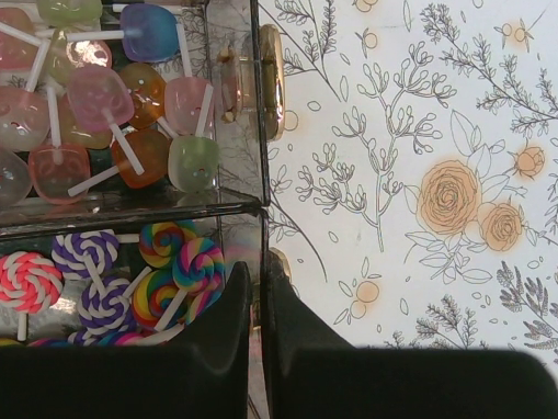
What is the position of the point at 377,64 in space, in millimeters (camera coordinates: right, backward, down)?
(46, -204, -68)

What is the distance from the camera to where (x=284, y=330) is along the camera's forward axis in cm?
8.7

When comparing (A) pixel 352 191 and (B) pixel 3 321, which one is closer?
(B) pixel 3 321

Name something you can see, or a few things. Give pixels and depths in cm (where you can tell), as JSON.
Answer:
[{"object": "lollipops", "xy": [57, 101], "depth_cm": 14.1}, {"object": "clear box", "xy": [243, 58]}]

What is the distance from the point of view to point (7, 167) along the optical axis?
5.55 inches

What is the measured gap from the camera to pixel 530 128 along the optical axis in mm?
238

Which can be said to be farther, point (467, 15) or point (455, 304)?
point (455, 304)

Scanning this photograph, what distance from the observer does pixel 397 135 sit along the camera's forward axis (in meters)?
0.212

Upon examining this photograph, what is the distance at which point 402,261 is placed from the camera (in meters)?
0.223

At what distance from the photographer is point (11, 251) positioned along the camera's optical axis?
0.481ft

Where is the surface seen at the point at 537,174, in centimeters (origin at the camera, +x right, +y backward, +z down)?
(14.5, -24.4, -1.9)

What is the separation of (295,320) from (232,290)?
27 millimetres

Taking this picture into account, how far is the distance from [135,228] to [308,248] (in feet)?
0.285

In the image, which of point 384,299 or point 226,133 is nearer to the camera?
point 226,133

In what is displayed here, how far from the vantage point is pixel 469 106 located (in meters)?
0.224

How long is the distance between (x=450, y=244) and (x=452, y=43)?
102 mm

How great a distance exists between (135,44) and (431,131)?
0.482ft

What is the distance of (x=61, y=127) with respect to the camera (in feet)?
0.466
